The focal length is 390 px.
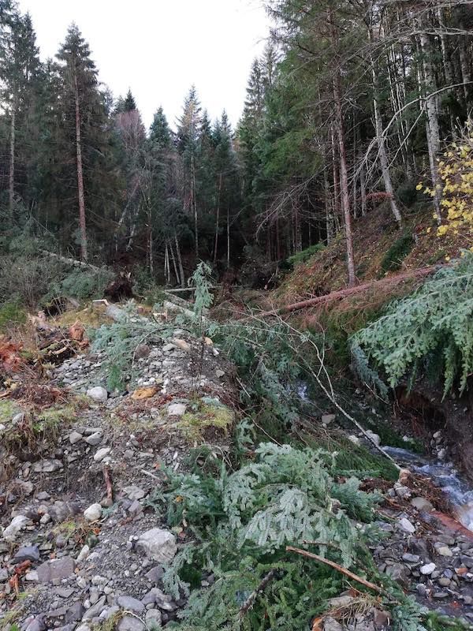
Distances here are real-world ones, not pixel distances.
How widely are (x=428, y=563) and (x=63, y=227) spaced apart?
15.9m

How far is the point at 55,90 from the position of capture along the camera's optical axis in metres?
14.3

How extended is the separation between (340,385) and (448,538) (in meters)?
2.89

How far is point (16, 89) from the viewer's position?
64.7 feet

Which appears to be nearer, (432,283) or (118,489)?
(118,489)

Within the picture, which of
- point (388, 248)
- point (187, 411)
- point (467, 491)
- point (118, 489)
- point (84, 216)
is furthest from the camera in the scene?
point (84, 216)

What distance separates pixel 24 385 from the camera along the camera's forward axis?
4277mm

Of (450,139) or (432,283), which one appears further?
(450,139)

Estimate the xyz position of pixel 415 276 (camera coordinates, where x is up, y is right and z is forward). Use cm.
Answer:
(61, 278, 601)

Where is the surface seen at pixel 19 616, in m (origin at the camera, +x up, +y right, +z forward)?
(-1.63, -1.18, 2.09)

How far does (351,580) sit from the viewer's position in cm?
210

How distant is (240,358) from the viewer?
4.91 meters

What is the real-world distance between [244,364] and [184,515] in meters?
2.47

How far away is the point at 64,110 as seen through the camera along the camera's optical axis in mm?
14070

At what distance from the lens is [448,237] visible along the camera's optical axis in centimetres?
833

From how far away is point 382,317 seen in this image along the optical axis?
4.58 meters

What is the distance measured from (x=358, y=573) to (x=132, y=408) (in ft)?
8.21

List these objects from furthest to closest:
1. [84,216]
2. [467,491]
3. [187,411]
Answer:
[84,216]
[467,491]
[187,411]

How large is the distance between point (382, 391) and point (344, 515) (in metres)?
3.09

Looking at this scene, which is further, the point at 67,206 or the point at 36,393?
the point at 67,206

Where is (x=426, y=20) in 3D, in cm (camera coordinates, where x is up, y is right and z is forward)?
(706, 453, 922)

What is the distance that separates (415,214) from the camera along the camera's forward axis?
10945mm

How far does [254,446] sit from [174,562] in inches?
61.2
